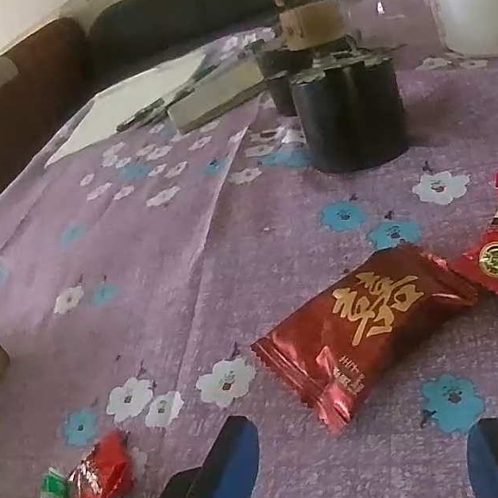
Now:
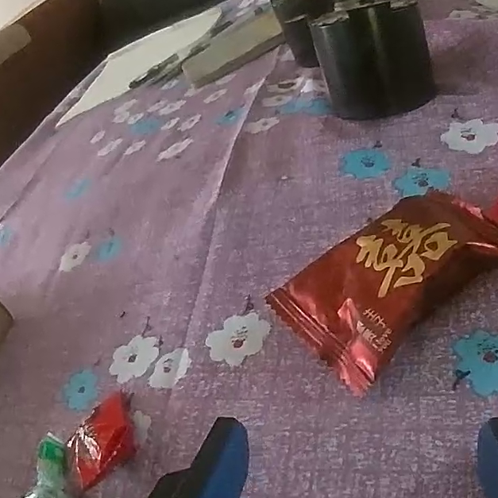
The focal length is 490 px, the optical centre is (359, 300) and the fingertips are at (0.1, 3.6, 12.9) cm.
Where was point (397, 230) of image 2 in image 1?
[369, 283]
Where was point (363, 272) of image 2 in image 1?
[338, 323]
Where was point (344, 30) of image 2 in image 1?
[321, 87]
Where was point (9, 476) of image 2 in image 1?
out of view
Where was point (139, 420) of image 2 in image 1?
[136, 456]
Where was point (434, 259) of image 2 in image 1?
[403, 310]
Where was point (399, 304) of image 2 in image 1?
[371, 352]
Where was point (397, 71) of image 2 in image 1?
[371, 125]
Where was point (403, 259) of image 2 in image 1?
[374, 310]
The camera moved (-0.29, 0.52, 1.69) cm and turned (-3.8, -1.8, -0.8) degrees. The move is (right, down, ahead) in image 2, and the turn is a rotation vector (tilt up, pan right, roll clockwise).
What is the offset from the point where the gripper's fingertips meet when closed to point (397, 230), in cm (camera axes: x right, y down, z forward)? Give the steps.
Match in image 1: (369, 283)
Lens distortion: small
Corrected for the turn = (369, 283) rotated by (3.8, 1.8, 0.8) degrees = (385, 251)
Parallax in y = 251 - 230 = 21 px
Pixels from centre = 251 - 300 = -49 px
Depth = (focal length × move down - pixels from centre × move ahead) / parallax = (490 × 0.52 - (-49) × 1.69) / 21 = (254.8 - (-82.81)) / 21 = 337.61 / 21 = 16.1 cm
Right of the camera = (x - centre x) × depth / focal length = (397 - 359) × 16.1 / 490 = 1.2 cm
Down from the camera = (y - centre y) × depth / focal length = (230 - 300) × 16.1 / 490 = -2.3 cm
From the fingertips = (right, down, depth) - fingertips = (1.2, -2.3, 16.1) - (0.1, 3.6, 12.9) = (1.1, -5.9, 3.2) cm
Between the fingers? no
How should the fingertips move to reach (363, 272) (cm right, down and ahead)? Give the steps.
Match in image 1: (338, 323)
Lens distortion: small
Corrected for the turn = (338, 323) rotated by (3.8, 1.8, 0.8) degrees = (353, 290)
Parallax in y = 290 - 272 = 18 px
Pixels from centre = 290 - 300 = -10 px
Depth = (focal length × move down - pixels from centre × move ahead) / parallax = (490 × 0.52 - (-10) × 1.69) / 18 = (254.8 - (-16.9)) / 18 = 271.7 / 18 = 15.1 cm
Right of the camera = (x - centre x) × depth / focal length = (363 - 359) × 15.1 / 490 = 0.1 cm
Down from the camera = (y - centre y) × depth / focal length = (272 - 300) × 15.1 / 490 = -0.9 cm
From the fingertips = (right, down, depth) - fingertips = (0.1, -0.9, 15.1) - (0.1, 3.6, 12.9) = (0.0, -4.5, 2.2) cm
Between the fingers? no
